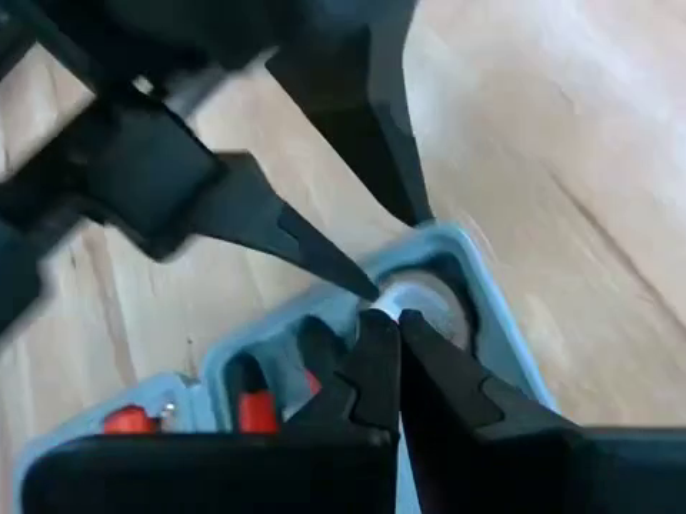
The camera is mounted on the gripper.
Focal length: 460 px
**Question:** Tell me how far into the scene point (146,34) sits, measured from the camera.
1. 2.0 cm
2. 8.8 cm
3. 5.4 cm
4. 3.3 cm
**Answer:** 2

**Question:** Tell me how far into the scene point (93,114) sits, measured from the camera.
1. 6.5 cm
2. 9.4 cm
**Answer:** 2

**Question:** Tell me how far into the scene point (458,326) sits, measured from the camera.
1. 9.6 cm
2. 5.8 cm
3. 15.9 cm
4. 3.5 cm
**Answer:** 3

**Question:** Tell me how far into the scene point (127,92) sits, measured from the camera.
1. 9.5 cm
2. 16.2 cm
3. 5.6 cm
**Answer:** 1

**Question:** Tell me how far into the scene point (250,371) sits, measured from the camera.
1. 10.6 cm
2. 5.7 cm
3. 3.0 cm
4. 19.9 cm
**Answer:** 4

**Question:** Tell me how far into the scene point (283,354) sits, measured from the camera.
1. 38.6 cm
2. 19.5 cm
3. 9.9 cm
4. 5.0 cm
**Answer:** 2

